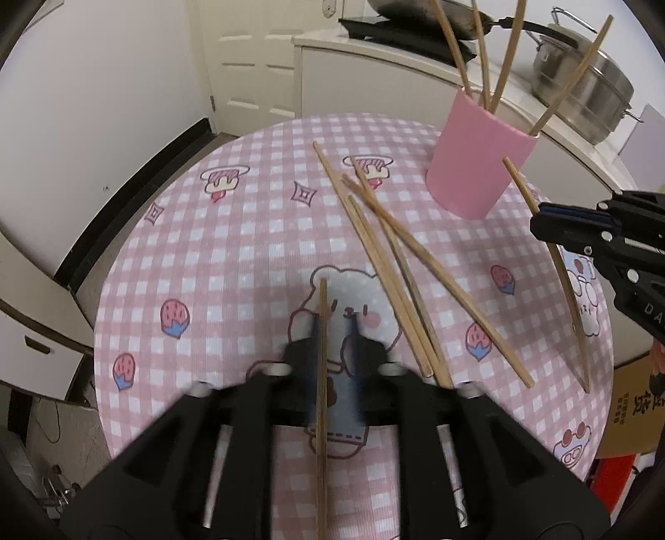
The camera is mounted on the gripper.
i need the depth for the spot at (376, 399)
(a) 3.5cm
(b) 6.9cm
(b)
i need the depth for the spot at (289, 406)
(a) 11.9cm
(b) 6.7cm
(b)
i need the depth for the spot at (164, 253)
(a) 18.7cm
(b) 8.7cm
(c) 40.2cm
(a)
